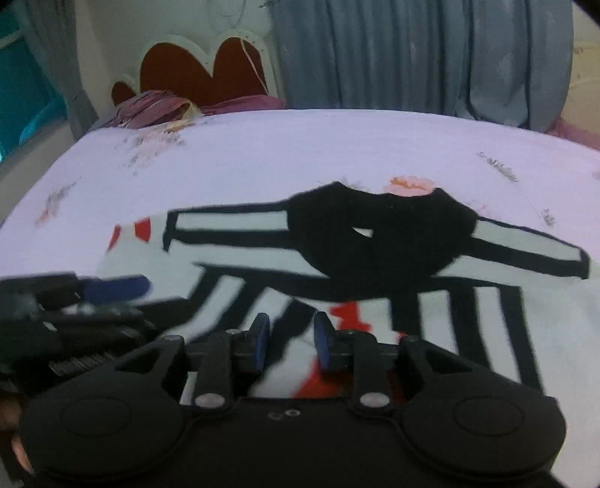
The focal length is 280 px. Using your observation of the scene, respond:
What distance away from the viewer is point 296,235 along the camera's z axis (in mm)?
223

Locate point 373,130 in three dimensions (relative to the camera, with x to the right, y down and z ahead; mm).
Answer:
(104, -169, 339)

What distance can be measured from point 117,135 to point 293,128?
47.7cm

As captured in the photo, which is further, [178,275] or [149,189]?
[149,189]

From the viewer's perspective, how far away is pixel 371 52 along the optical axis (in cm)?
103.0

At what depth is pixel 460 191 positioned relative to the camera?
234mm

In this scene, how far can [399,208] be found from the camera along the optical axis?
0.222 m

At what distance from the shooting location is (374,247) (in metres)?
0.200

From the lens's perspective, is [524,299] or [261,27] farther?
[261,27]

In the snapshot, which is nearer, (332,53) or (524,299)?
(524,299)

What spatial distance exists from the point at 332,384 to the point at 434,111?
1.431 m

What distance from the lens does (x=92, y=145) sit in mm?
526

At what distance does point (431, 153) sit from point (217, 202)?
0.248 m

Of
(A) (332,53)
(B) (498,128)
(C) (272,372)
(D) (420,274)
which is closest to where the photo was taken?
(C) (272,372)

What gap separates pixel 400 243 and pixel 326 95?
1.344 metres

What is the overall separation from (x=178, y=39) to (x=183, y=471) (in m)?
1.971

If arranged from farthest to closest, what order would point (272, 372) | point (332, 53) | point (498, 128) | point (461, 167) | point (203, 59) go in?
point (203, 59) > point (332, 53) > point (498, 128) > point (461, 167) > point (272, 372)

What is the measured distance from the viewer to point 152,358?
76 millimetres

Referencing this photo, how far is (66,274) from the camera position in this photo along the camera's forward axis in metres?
0.163

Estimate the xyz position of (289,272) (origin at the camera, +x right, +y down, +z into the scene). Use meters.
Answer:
(-0.005, 0.012, 0.197)

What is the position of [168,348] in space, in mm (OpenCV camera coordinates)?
(-41, 30, 79)

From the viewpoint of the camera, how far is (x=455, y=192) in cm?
23.5

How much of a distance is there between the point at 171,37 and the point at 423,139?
5.940 ft
